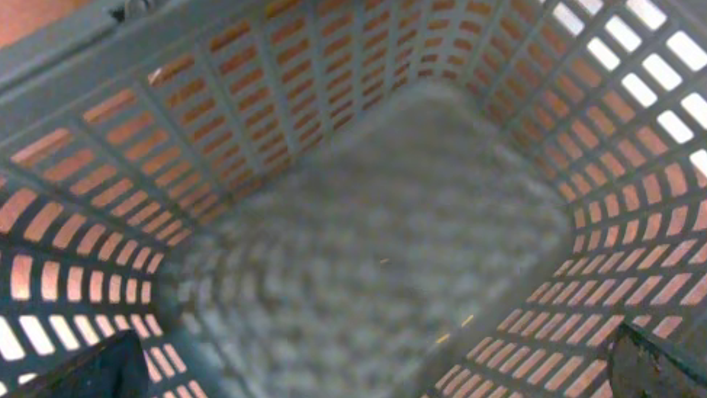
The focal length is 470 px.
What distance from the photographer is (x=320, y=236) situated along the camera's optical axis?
445mm

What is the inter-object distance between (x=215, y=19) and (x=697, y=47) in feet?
0.893

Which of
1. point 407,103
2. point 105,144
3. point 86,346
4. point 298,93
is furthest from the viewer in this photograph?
point 407,103

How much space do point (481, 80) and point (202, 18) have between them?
28.5 cm

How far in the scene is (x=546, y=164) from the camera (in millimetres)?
440

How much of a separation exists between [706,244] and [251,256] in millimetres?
347

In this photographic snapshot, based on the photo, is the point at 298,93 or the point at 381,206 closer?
the point at 298,93

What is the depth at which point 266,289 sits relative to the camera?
43.1 cm

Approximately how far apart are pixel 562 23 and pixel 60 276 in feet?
1.220

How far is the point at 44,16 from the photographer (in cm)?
38.0

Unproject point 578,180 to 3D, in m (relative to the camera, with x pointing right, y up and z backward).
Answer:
(0.205, 0.016, -0.416)

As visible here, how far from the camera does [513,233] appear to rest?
44.8 cm

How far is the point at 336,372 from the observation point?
41.4cm

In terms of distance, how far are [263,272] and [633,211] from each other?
12.46 inches

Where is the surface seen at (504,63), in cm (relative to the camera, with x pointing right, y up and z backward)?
(13.1, 11.8, -39.9)

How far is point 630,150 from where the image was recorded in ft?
1.122

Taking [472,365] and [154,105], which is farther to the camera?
[472,365]

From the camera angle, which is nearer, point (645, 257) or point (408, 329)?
point (645, 257)

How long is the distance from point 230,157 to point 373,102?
0.156 metres

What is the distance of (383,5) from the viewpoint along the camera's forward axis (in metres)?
0.335

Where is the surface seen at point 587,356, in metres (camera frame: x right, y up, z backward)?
(0.133, -0.090, -0.261)

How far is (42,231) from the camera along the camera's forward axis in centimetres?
28.4

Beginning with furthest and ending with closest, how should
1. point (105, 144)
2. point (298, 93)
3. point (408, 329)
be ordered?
point (408, 329) > point (298, 93) > point (105, 144)
